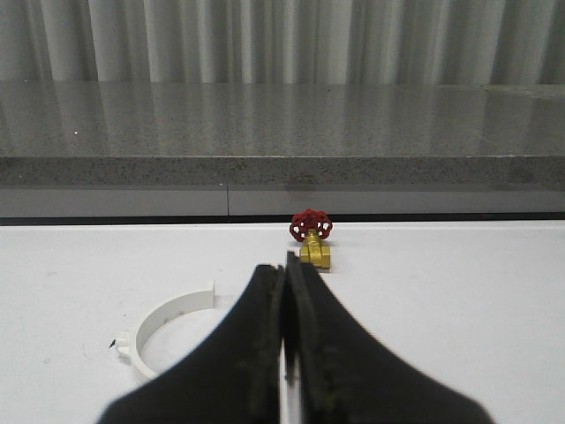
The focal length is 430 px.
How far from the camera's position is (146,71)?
1.07 metres

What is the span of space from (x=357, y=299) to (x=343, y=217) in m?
0.18

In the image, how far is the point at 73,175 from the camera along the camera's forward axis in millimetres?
553

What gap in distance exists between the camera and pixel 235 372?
6.9cm

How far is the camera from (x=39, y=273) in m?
0.47

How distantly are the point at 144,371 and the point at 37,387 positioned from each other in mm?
86

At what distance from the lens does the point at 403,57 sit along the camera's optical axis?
1054 millimetres

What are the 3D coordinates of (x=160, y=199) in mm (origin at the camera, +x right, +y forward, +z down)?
(-163, 573, 9)

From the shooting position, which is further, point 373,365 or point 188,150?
point 188,150

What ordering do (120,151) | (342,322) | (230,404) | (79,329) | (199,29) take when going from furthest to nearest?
(199,29) > (120,151) > (79,329) > (342,322) > (230,404)

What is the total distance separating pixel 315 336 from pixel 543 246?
1.774 feet

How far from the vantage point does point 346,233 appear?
558 mm

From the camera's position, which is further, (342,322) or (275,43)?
(275,43)

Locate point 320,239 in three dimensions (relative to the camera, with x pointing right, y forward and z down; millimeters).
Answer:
(43, 500, 55)

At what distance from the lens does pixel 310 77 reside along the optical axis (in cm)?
105.6

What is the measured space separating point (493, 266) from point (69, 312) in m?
0.45

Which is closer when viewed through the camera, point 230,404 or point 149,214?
point 230,404

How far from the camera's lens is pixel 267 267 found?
121 millimetres

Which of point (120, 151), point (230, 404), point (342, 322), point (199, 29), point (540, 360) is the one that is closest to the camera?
point (230, 404)

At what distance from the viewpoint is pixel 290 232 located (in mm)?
559

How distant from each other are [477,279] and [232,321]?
43.7 centimetres

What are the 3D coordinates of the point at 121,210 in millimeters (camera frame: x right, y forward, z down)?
(-216, 581, 24)

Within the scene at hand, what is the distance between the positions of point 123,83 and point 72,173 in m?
0.58
